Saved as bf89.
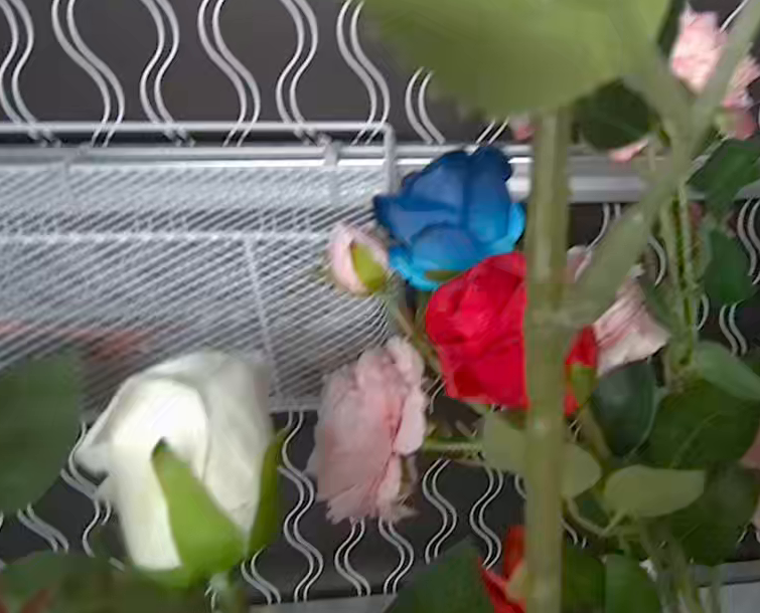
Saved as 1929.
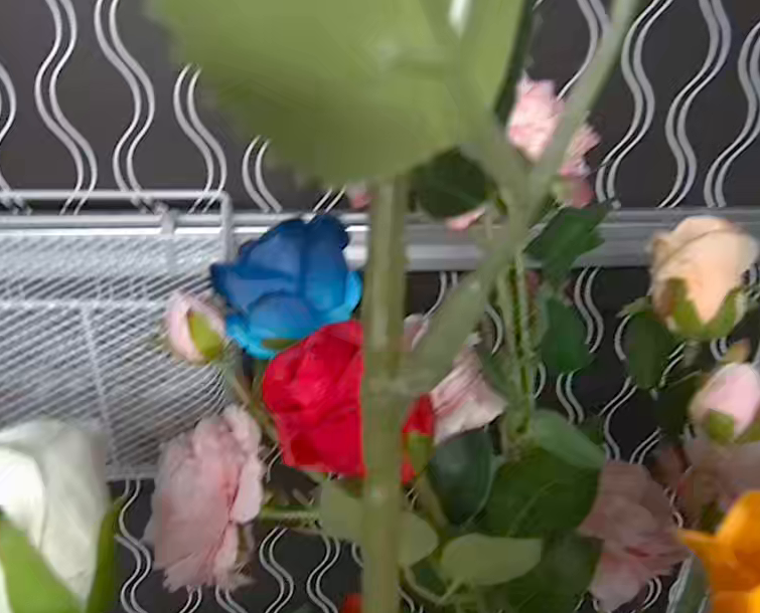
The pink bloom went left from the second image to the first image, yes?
no
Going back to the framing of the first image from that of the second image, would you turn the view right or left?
left
